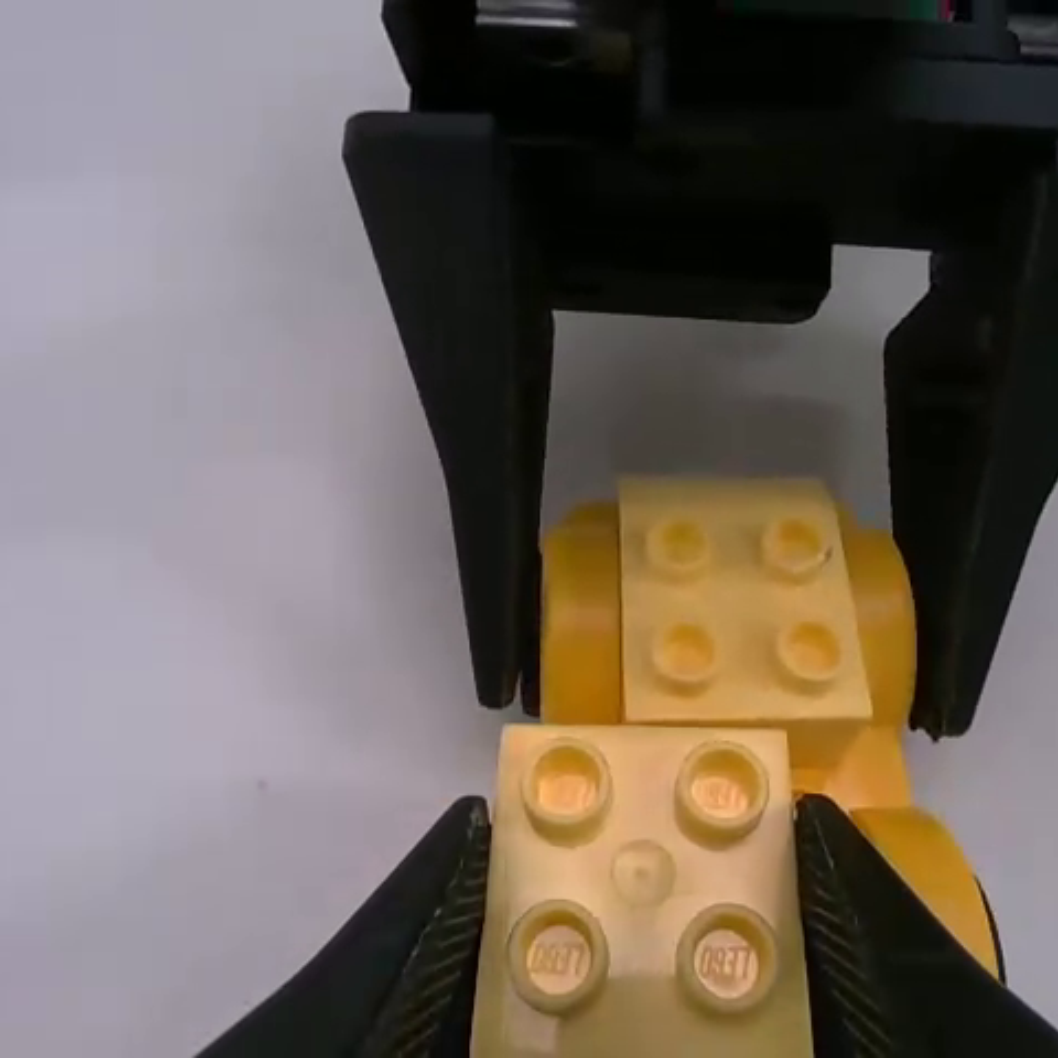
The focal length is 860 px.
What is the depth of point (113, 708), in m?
0.15
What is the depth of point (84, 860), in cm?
13.3
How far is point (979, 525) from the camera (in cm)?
11.2
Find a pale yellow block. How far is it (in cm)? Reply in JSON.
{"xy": [739, 633], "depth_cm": 11.2}
